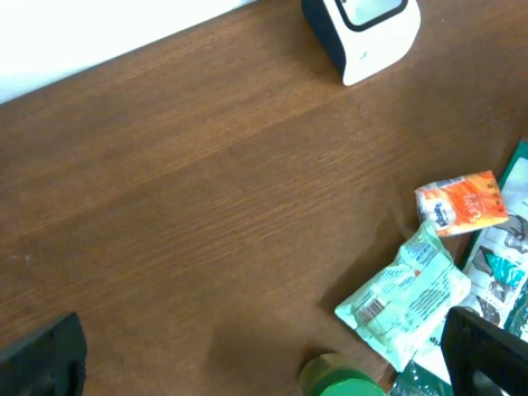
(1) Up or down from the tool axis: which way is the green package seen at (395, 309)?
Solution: down
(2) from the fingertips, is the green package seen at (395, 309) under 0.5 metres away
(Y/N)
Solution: Y
